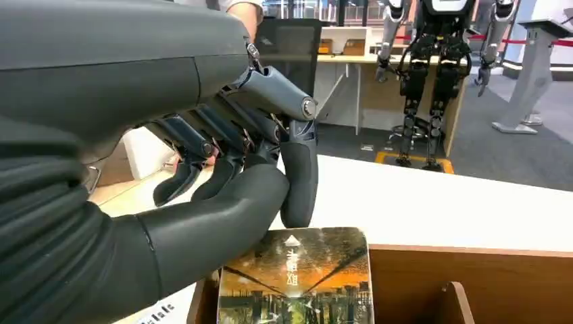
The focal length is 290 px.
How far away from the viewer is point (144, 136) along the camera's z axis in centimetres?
45.1

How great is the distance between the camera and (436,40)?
1.690 meters

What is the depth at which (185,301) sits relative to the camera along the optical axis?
224mm
